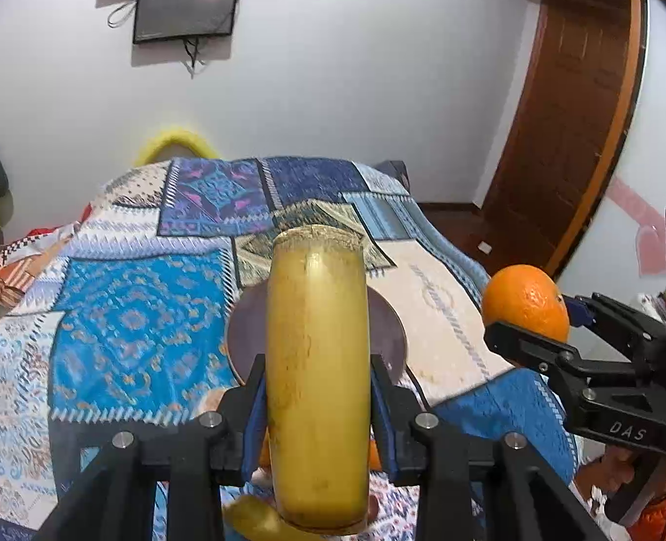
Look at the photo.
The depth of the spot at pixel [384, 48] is 118.5 centimeters.
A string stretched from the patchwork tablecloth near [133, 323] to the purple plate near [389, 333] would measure 29.4 centimeters.
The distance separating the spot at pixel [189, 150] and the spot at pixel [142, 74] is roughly 42.2 centimeters.
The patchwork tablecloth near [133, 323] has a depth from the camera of 28.3 centimeters.
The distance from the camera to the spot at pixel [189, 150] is 113.1 centimeters.
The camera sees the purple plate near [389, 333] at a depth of 33.8 centimeters.
